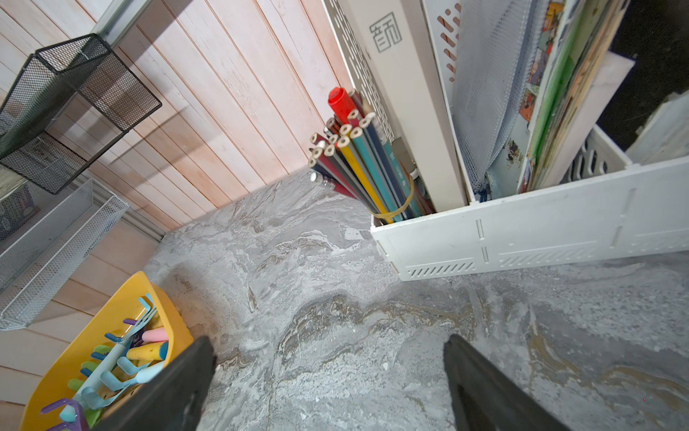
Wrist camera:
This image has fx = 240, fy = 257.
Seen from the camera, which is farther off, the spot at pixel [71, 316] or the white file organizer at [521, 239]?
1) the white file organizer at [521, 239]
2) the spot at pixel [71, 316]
2
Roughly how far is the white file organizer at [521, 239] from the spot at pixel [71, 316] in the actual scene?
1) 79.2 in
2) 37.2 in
2
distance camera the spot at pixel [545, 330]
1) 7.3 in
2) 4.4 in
1
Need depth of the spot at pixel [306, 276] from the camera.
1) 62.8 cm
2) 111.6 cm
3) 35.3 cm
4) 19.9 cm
3
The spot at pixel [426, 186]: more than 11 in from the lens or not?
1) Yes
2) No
2
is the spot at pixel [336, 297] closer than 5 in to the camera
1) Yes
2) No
2
